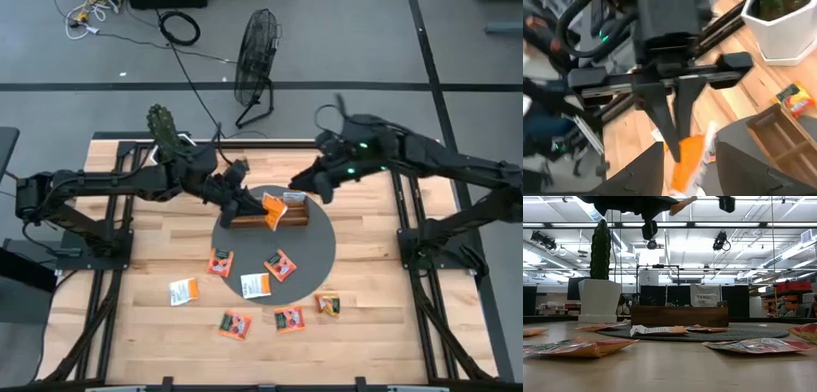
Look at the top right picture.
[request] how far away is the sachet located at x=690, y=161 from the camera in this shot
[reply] 0.176 m
